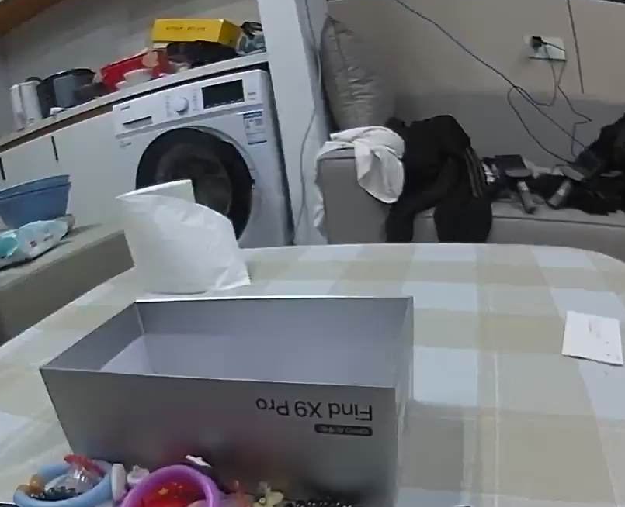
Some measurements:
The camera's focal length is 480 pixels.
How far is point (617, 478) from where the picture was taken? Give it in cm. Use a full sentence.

The camera sees point (617, 478) at a depth of 18.3 cm.

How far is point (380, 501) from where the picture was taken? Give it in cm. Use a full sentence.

The camera sees point (380, 501) at a depth of 18.3 cm.

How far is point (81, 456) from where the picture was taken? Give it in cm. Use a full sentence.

The camera sees point (81, 456) at a depth of 20.8 cm.

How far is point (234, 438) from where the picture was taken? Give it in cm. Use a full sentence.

The camera sees point (234, 438) at a depth of 19.3 cm.

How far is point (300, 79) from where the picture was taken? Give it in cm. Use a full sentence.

The camera sees point (300, 79) at a depth of 148.8 cm.

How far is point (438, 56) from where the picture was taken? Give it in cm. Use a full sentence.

The camera sees point (438, 56) at a depth of 178.3 cm.

